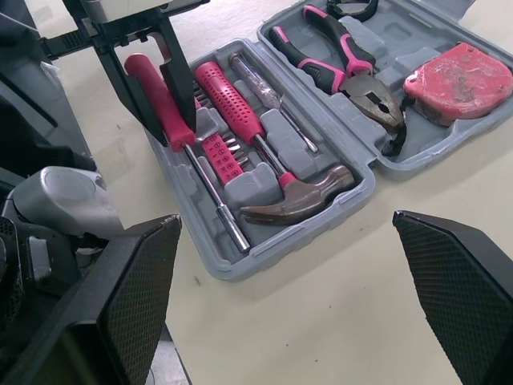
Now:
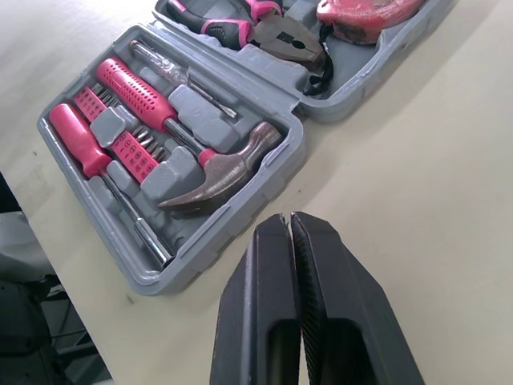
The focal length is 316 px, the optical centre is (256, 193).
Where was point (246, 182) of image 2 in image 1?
[319, 211]
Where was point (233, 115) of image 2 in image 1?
[315, 149]
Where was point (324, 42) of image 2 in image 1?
[404, 111]
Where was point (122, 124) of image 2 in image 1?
[214, 127]
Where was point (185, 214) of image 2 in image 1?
[257, 220]
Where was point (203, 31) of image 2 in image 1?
[300, 66]
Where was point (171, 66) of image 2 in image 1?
[268, 89]
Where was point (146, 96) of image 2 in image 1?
[240, 109]
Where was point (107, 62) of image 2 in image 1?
[207, 65]
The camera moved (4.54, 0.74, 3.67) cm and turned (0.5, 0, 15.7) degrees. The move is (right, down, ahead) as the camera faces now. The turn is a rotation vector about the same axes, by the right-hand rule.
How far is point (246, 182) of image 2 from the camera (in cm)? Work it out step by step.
Match in image 1: (319, 211)
Lens distortion: small
With the camera's turn undone = (319, 211) rotated by (-0.5, 0, -15.7) degrees = (322, 196)
Shift in x = 322 - 246 = 76 px
Pixels from centre = 322 - 256 = 66 px
Depth = (focal length × move right - pixels from centre × move ahead) / shift = (316 × 4.54 - 66 × 3.67) / 76 = (1434.64 - 242.22) / 76 = 1192.42 / 76 = 15.7 cm
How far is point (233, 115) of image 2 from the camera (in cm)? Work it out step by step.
Match in image 1: (315, 149)
Lens distortion: small
With the camera's turn undone = (315, 149) rotated by (-0.5, 0, -15.7) degrees = (301, 137)
Shift in x = 301 - 233 = 68 px
Pixels from centre = 301 - 256 = 45 px
Depth = (focal length × move right - pixels from centre × move ahead) / shift = (316 × 4.54 - 45 × 3.67) / 68 = (1434.64 - 165.15) / 68 = 1269.49 / 68 = 18.7 cm
